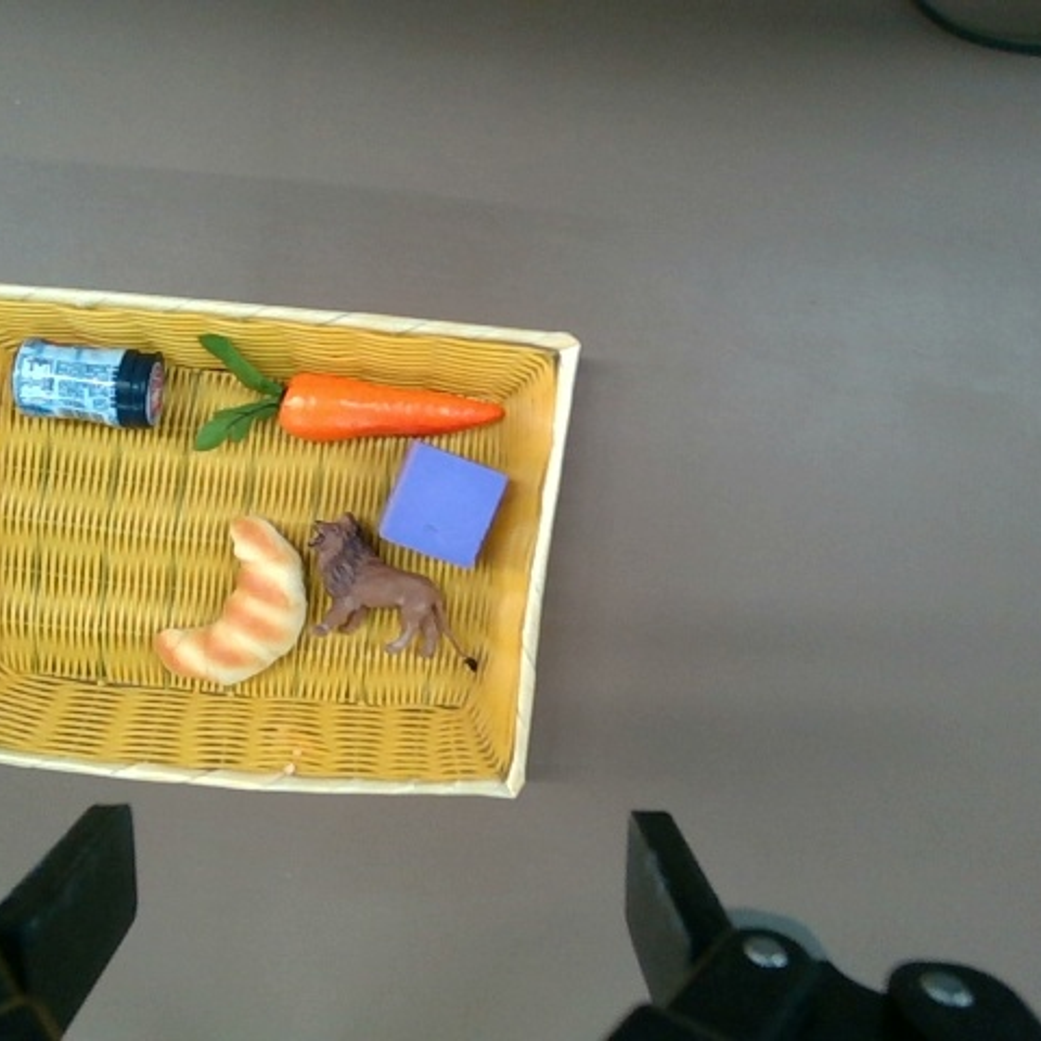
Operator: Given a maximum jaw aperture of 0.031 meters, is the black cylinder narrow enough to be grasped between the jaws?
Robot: No.
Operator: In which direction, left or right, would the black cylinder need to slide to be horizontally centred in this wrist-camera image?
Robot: Right.
